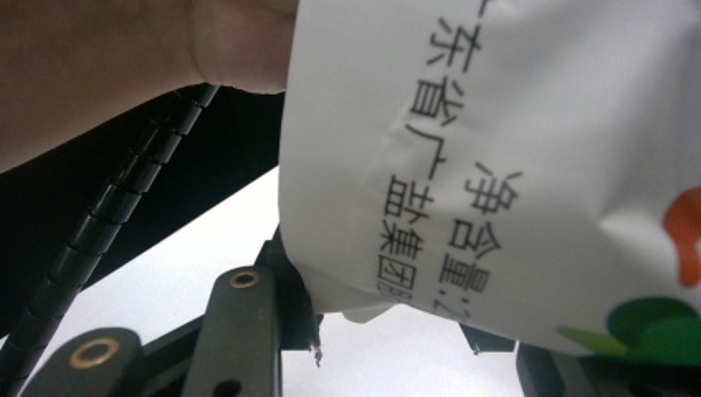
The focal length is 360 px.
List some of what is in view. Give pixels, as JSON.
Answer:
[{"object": "printed bag", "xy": [496, 149]}]

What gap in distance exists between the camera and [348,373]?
225 millimetres

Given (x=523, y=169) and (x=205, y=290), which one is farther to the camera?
(x=205, y=290)

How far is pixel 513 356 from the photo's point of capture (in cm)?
21.6

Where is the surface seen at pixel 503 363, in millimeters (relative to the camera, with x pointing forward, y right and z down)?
(213, 92, 98)

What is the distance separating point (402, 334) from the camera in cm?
24.4

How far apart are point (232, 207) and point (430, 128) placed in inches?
17.62

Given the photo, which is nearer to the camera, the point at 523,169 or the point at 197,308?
the point at 523,169

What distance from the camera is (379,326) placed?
9.97 inches

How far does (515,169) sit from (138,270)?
0.415 m

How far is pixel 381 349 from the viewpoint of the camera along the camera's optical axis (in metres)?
0.237

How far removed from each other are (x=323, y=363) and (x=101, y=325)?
21.0 cm

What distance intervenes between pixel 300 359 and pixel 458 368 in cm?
10.2

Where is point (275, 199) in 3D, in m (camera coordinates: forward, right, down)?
(0.470, -0.097, 0.001)

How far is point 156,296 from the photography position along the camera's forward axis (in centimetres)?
33.0

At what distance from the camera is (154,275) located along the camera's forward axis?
0.361m

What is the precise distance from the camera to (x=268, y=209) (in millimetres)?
447
